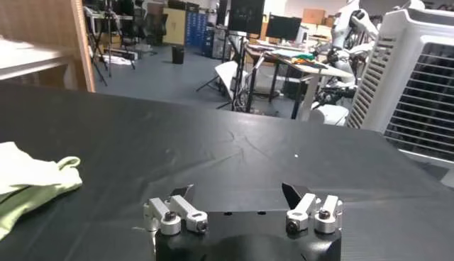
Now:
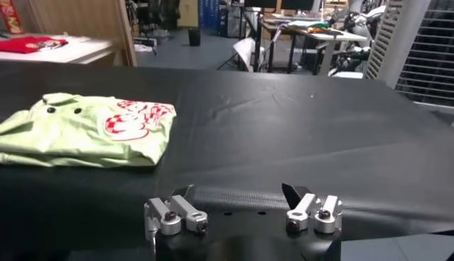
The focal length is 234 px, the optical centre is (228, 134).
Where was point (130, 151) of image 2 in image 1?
out of view
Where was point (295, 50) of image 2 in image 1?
[278, 77]
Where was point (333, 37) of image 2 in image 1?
[318, 70]
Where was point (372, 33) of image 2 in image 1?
[353, 69]
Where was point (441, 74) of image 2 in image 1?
[433, 124]
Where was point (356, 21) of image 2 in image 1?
[339, 56]
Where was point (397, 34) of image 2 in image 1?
[388, 76]
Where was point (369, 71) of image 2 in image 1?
[355, 111]
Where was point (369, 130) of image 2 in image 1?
[383, 231]
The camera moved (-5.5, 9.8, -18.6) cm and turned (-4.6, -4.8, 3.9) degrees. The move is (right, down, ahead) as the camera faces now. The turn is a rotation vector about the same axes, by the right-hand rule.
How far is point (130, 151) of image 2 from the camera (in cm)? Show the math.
In image 1: out of view, so can't triangulate
Estimated depth: about 34.6 cm
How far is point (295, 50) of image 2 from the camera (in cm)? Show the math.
In image 1: (278, 77)
Lens distortion: small
Without the rotation = (278, 77) rotated by (4.6, 4.8, -3.9) degrees = (296, 51)
Parallax in x = 296 - 295 = 1 px, too small to triangulate
Estimated depth: about 410.2 cm
